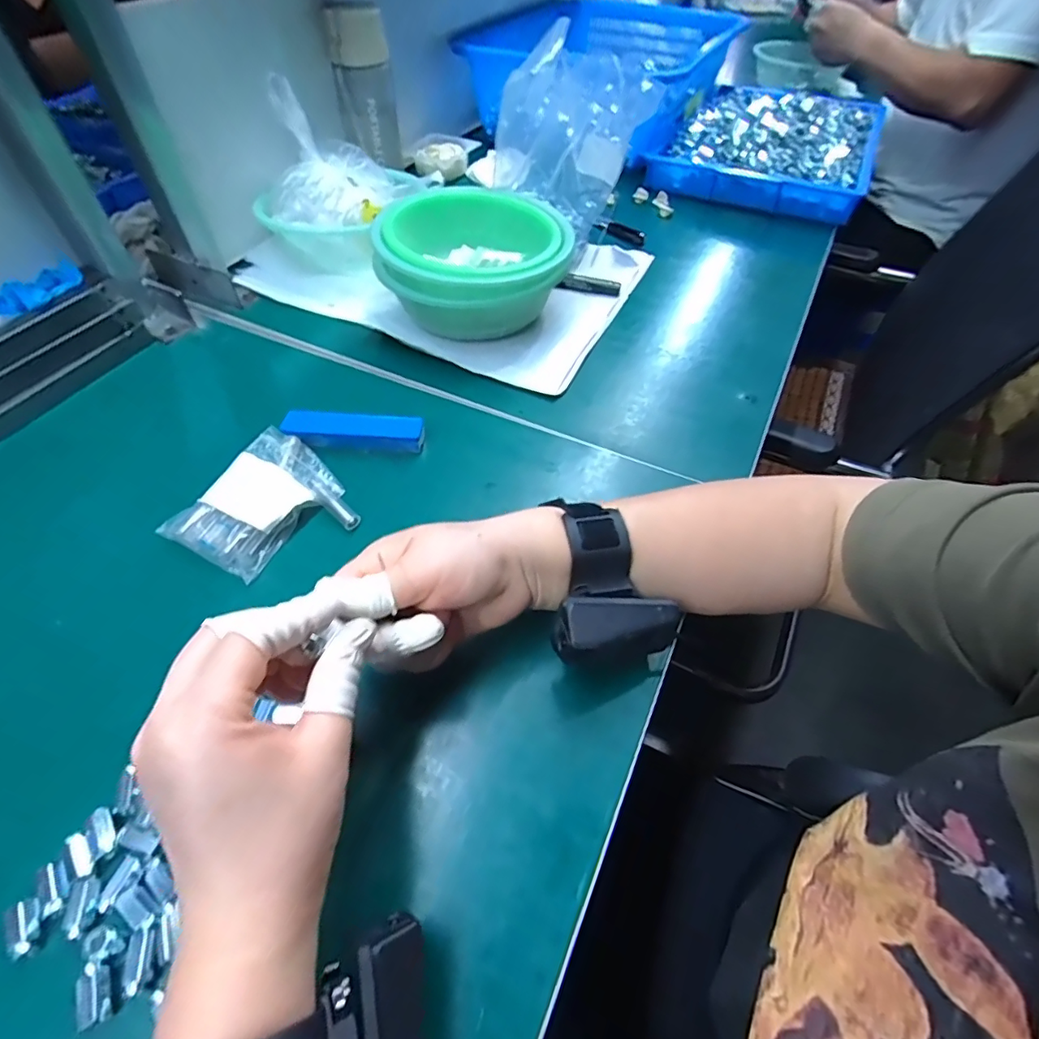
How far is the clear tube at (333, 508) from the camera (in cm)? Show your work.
Endpoints: (309, 485), (357, 527)
True size: about 4.7 cm
Apparent size = sqrt((357 - 309)^2 + (527 - 485)^2) = 64 px
Focal length: about 530 px
Depth = focal length * true size / apparent size = 530 * 4.7 / 64 = 38.9 cm
